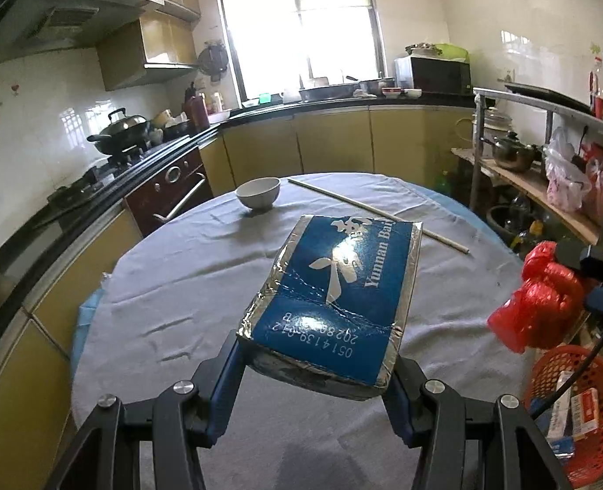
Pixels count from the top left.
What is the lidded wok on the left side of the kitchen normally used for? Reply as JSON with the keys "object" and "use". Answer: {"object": "wok", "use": "cooking food"}
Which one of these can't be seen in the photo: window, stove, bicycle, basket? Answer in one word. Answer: Bicycle
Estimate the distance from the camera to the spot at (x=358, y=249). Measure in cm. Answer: Around 10.5 centimeters.
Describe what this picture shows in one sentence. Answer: A black two-fingered gripper holds a blue and silver packet above a cloth-covered round table in a kitchen with yellowish cabinets and a bright window.
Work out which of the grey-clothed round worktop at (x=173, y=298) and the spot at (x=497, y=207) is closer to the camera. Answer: The grey-clothed round worktop at (x=173, y=298).
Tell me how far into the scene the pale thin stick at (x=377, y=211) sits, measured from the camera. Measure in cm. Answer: Around 55.6 centimeters.
